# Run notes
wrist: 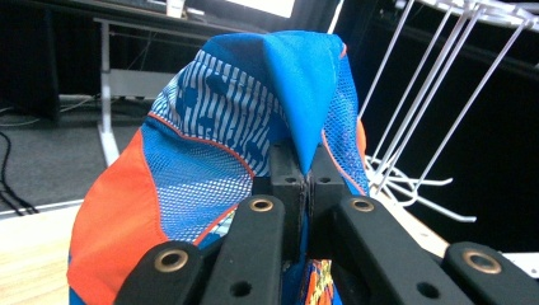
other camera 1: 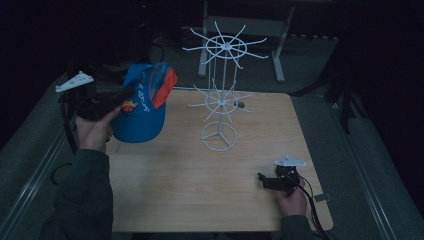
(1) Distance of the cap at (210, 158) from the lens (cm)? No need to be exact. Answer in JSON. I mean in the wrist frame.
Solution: {"answer_cm": 14}
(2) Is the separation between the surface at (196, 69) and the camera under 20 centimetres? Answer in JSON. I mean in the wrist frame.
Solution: {"answer": true}
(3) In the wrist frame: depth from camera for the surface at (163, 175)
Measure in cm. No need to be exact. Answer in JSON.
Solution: {"answer_cm": 14}
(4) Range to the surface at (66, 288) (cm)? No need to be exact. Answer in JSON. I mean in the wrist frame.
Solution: {"answer_cm": 33}
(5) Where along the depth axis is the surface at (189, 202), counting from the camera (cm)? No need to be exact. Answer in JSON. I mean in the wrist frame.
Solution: {"answer_cm": 13}
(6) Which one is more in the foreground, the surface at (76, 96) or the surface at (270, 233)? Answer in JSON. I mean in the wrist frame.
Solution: {"answer": "surface at (270, 233)"}
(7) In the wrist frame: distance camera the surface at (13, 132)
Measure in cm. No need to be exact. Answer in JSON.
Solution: {"answer_cm": 142}
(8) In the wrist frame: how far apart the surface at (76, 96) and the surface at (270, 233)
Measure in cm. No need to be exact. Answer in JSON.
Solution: {"answer_cm": 223}
